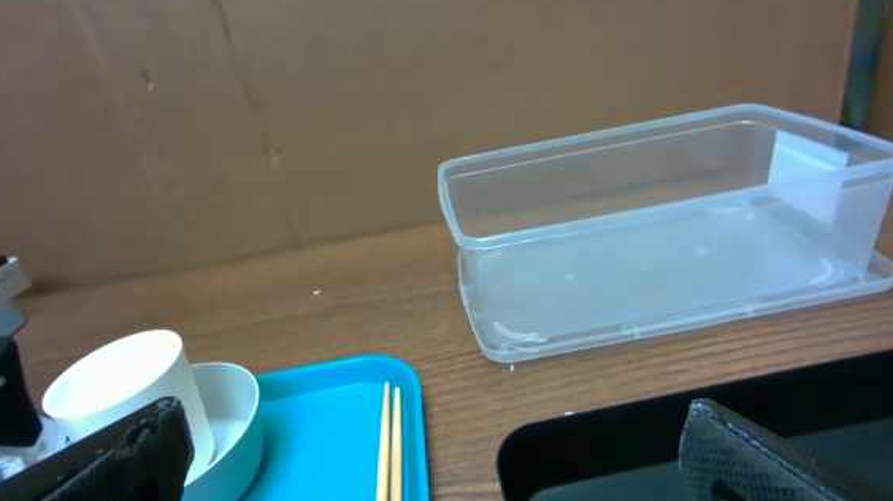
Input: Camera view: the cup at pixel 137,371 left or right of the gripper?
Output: Pretty sure it's left.
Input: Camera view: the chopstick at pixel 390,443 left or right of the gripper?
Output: Pretty sure it's left.
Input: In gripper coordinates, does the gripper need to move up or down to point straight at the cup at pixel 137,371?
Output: Shift down.
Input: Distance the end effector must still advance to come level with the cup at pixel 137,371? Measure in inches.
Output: Something like 6.6 in.
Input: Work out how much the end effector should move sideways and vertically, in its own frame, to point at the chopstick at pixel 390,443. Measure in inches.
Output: Shift 1.1 in left and 7.3 in down.
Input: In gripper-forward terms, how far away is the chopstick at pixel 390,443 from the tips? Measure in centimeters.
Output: About 17.2 cm along the axis.
